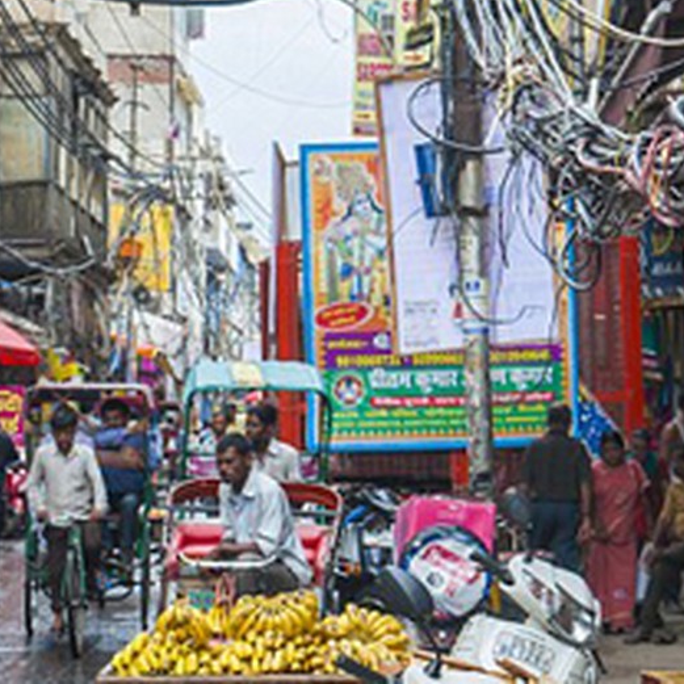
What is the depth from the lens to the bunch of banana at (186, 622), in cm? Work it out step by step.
Opposite edges: (149, 632), (215, 632)
Physical size across the line of sight ~ 31.7 cm
Apparent size = 215 - 149 = 66 px
Focal length ~ 1980 px
Depth = focal length * physical size / apparent size = 1980 * 31.7 / 66 = 951.0 cm
